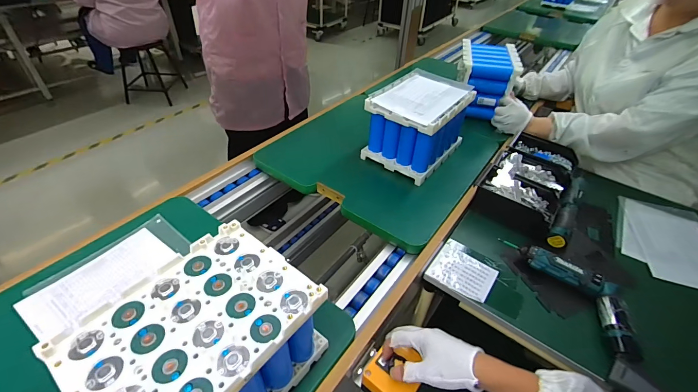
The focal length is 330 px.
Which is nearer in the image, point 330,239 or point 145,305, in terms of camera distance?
point 145,305

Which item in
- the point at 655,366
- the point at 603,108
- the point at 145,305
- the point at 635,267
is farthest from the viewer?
the point at 603,108

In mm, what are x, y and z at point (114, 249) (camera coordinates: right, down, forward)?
(-438, 100, 615)

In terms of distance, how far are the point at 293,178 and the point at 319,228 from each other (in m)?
0.446

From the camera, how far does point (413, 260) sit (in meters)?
0.653

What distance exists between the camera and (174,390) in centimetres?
31.1

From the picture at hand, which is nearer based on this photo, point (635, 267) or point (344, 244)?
point (635, 267)

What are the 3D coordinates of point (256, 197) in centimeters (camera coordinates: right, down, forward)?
(-24.0, 0.3, 85.0)

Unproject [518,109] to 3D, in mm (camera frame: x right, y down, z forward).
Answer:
(490, -249, 951)

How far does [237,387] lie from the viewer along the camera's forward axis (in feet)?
1.026

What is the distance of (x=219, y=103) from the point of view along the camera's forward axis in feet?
4.236

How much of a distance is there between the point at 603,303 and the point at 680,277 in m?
0.216

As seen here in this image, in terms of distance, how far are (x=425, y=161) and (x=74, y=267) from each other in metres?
0.734

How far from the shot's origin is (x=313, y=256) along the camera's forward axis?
4.089 ft

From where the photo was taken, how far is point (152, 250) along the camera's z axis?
24.04 inches

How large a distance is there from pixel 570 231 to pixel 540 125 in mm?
421

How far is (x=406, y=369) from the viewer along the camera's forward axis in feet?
1.437

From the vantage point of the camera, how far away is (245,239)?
451 millimetres

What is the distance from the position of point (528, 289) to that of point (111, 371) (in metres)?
0.649

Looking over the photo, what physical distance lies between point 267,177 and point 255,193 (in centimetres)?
5.2

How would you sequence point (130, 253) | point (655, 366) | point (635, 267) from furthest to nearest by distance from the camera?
point (635, 267) → point (130, 253) → point (655, 366)

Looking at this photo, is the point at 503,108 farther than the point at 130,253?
Yes

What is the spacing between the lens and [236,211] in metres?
0.818
